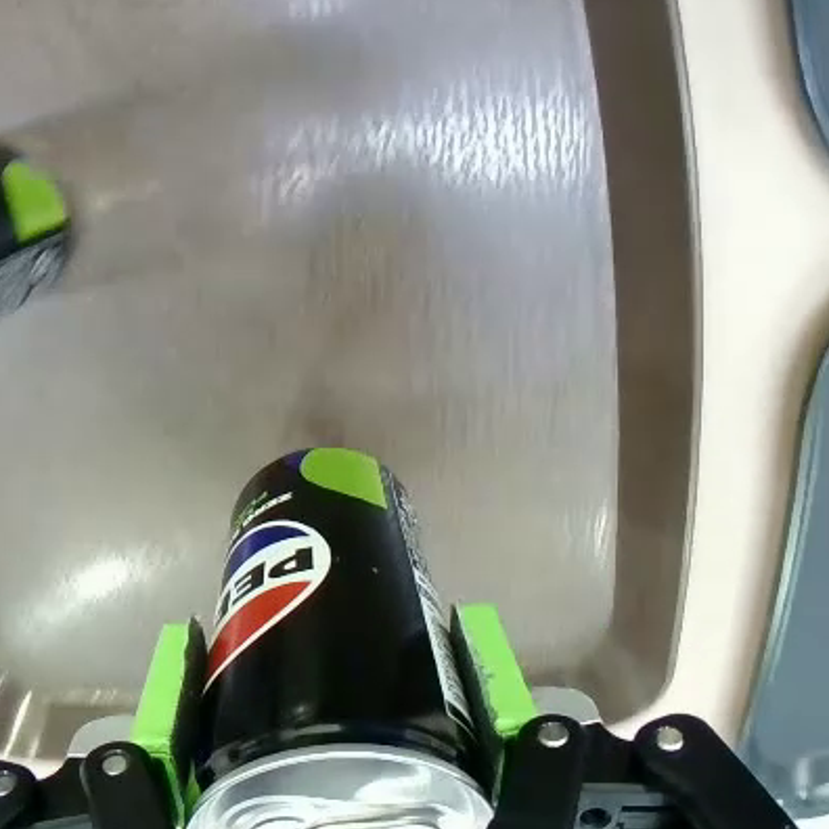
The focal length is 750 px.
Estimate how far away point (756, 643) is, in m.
0.273
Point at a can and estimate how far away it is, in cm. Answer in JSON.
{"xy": [335, 758], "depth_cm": 9.4}
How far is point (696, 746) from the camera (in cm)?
9.0
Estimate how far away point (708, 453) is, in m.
0.237
